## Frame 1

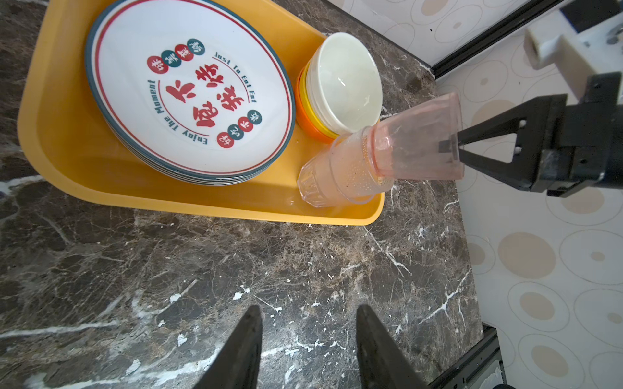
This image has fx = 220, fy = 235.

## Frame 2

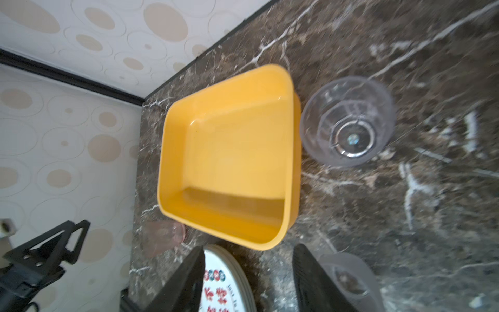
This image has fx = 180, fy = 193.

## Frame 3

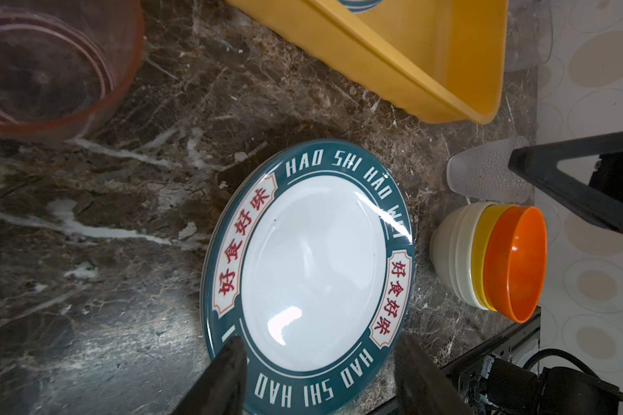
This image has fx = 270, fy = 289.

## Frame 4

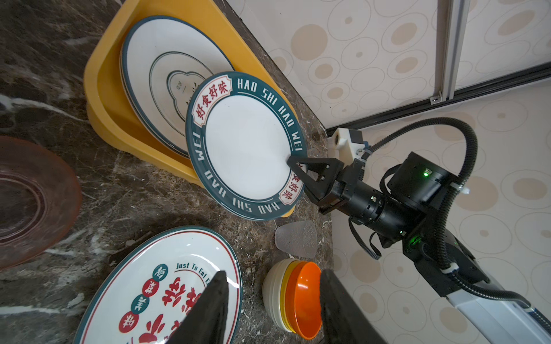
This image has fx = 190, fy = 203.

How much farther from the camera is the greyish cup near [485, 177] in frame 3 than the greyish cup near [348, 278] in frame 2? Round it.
9 cm.
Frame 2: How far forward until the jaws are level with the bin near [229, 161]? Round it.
About 27 cm.
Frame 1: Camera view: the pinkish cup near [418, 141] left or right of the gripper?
Right.
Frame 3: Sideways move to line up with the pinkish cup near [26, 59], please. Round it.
14 cm to the left.
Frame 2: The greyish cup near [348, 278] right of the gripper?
Yes.
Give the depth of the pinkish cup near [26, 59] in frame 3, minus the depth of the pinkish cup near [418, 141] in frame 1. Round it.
-7 cm.
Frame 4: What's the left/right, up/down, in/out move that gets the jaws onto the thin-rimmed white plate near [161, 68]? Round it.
15 cm to the left / 9 cm up / 24 cm forward.
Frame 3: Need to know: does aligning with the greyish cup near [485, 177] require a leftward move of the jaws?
No.
